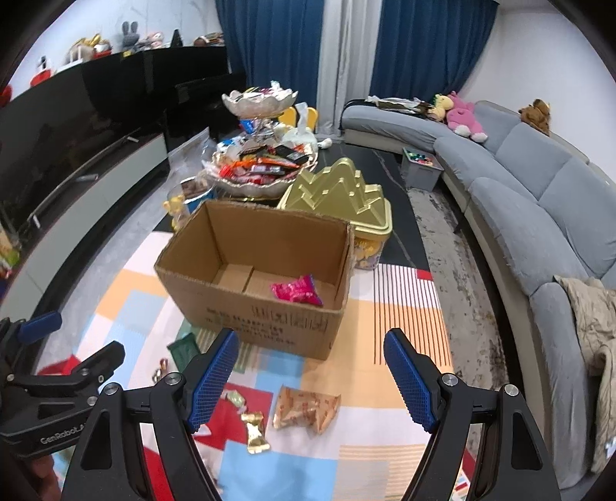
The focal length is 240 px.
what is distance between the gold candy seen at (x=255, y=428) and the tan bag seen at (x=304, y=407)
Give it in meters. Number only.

0.076

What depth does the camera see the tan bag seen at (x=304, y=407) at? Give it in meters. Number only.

0.258

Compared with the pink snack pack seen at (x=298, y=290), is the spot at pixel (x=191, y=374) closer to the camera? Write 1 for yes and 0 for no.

1

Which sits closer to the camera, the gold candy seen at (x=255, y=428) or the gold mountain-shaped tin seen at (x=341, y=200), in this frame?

gold candy

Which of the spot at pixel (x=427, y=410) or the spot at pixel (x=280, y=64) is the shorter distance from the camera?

spot at pixel (x=427, y=410)

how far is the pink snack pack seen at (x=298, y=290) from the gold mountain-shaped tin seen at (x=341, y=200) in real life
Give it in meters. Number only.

0.165

